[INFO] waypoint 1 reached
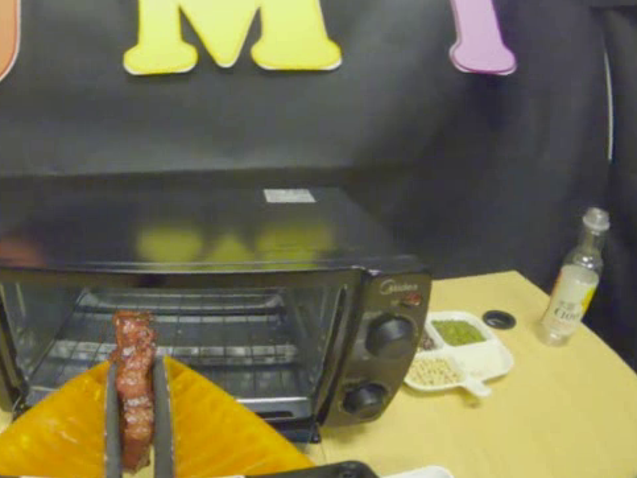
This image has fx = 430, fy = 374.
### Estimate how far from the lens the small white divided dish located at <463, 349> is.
49.9 cm

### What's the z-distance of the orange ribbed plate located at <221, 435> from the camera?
9.9 cm

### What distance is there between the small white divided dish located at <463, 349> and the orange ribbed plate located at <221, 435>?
46.6 cm

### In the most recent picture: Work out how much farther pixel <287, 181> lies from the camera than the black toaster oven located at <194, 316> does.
19.9 cm

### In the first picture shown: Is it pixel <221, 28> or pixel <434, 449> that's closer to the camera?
Pixel <434, 449>

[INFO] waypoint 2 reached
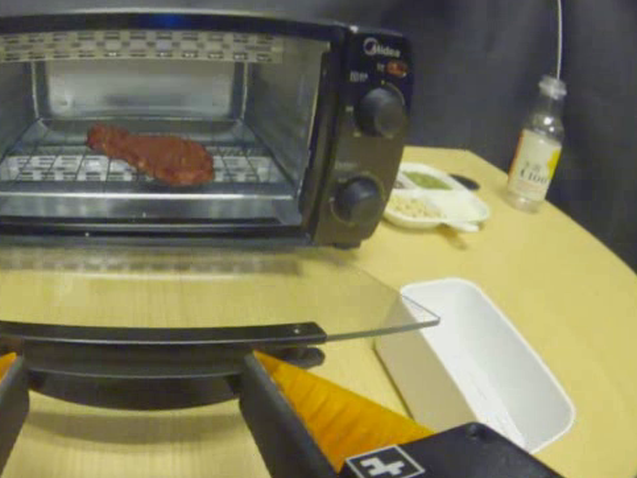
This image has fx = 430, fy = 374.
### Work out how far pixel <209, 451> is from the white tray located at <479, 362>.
18.9 cm

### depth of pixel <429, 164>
66.6 cm

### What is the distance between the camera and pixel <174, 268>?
30.6 cm

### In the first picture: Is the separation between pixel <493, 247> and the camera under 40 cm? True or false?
False

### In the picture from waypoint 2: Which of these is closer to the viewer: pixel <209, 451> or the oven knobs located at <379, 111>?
Pixel <209, 451>

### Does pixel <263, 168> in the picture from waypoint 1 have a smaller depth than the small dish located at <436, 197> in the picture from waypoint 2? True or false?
False

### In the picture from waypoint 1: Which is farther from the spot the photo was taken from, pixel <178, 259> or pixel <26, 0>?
Pixel <26, 0>

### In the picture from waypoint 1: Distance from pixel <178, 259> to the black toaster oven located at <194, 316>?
22.8 cm

